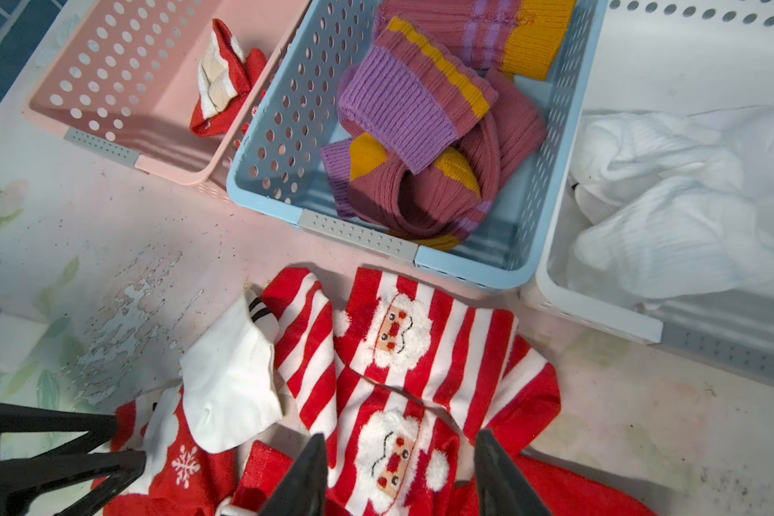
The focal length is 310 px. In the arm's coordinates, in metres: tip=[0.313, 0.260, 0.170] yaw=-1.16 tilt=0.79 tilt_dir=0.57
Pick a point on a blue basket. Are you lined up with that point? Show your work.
Blue basket: pixel (278, 182)
Where the gripper would land if lowered straight down: (426, 402)
Offset right in the image ≈ -0.116 m
Offset up in the image ≈ 0.160 m
Image right, in the arm's axes = (cos(yaw), sin(yaw)) = (cos(-1.16), sin(-1.16)) = (0.399, -0.917)
Image up, in the arm's axes = (-sin(yaw), cos(yaw)) = (0.917, 0.399)
Move = offset right × image right + offset up × image up = -0.116 × (0.399, -0.917) + 0.160 × (0.917, 0.399) = (0.100, 0.170) m
Goal = tip + move = (0.313, 0.260) + (0.100, 0.170) = (0.413, 0.430) m
Distance to move = √(0.100² + 0.170²) = 0.197 m
Lined up (within 0.02 m)? 0.197 ≥ 0.02, so no
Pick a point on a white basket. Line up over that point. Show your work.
White basket: pixel (719, 42)
Where the gripper would land if lowered straight down: (426, 402)
Offset right in the image ≈ 0.267 m
Offset up in the image ≈ 0.284 m
Image right, in the arm's axes = (cos(yaw), sin(yaw)) = (cos(-1.16), sin(-1.16)) = (0.399, -0.917)
Image up, in the arm's axes = (-sin(yaw), cos(yaw)) = (0.917, 0.399)
Move = offset right × image right + offset up × image up = 0.267 × (0.399, -0.917) + 0.284 × (0.917, 0.399) = (0.367, -0.132) m
Goal = tip + move = (0.313, 0.260) + (0.367, -0.132) = (0.680, 0.128) m
Distance to move = √(0.367² + (-0.132)²) = 0.390 m
Lined up to begin with (within 0.02 m)? 0.390 ≥ 0.02, so no
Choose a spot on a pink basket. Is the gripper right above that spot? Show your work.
Pink basket: pixel (117, 89)
Where the gripper would land if lowered straight down: (426, 402)
Offset right in the image ≈ -0.304 m
Offset up in the image ≈ 0.274 m
Image right, in the arm's axes = (cos(yaw), sin(yaw)) = (cos(-1.16), sin(-1.16)) = (0.399, -0.917)
Image up, in the arm's axes = (-sin(yaw), cos(yaw)) = (0.917, 0.399)
Move = offset right × image right + offset up × image up = -0.304 × (0.399, -0.917) + 0.274 × (0.917, 0.399) = (0.130, 0.388) m
Goal = tip + move = (0.313, 0.260) + (0.130, 0.388) = (0.443, 0.648) m
Distance to move = √(0.130² + 0.388²) = 0.409 m
Lined up (within 0.02 m)? 0.409 ≥ 0.02, so no
